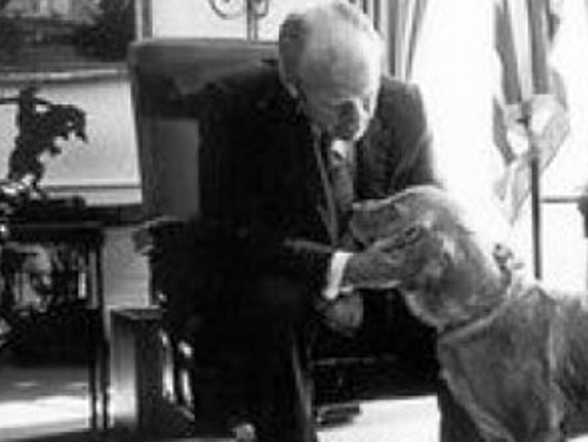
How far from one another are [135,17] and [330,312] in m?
2.55

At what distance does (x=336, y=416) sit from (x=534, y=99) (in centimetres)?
135

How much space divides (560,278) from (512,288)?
5.89ft

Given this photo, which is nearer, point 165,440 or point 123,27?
point 165,440

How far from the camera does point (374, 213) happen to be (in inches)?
80.1

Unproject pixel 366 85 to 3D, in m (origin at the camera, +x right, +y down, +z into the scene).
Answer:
(0.14, -0.27, 2.10)

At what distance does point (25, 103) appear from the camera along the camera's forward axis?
401 cm

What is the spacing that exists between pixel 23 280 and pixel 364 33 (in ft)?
6.49

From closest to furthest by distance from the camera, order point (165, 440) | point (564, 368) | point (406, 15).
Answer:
point (564, 368) → point (165, 440) → point (406, 15)

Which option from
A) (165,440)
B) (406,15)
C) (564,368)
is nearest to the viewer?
(564,368)

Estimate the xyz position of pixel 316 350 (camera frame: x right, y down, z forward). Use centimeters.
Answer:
(5, 27, 227)

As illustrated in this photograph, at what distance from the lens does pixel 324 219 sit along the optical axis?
7.17ft

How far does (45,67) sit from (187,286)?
88.6 inches

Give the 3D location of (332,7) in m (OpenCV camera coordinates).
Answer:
(0.08, -0.42, 2.11)

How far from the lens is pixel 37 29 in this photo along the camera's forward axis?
14.6 ft

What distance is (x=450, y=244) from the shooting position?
6.50ft

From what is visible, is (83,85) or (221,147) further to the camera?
(83,85)

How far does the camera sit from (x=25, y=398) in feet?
13.1

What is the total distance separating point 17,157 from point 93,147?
18.4 inches

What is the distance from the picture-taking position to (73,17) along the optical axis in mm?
4480

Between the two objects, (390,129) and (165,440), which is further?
(165,440)

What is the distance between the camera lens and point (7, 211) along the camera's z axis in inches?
64.1

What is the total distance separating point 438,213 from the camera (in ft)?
6.49
